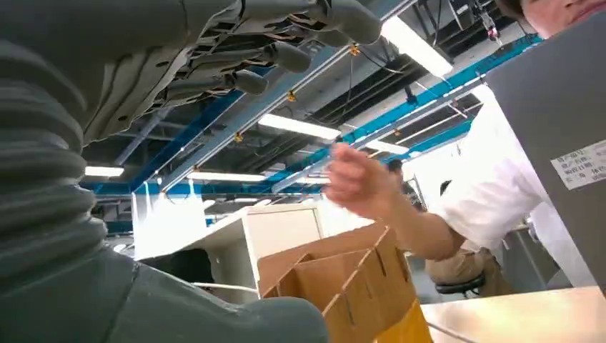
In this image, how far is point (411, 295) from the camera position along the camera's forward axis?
0.230 meters

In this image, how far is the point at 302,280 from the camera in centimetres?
28.0

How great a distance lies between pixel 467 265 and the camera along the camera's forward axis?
1701 mm

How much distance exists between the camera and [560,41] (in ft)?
0.688

